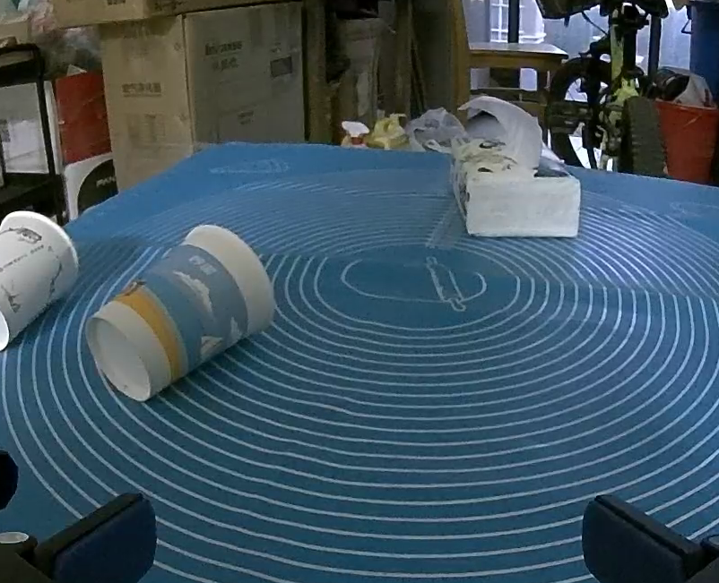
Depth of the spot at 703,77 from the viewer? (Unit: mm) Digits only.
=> 2267
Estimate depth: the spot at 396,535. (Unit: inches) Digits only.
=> 10.0
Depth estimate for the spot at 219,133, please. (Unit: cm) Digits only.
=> 133.0
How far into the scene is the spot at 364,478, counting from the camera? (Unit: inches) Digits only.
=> 11.2
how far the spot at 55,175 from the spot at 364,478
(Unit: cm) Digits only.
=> 127.8
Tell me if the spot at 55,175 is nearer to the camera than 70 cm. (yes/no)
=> no
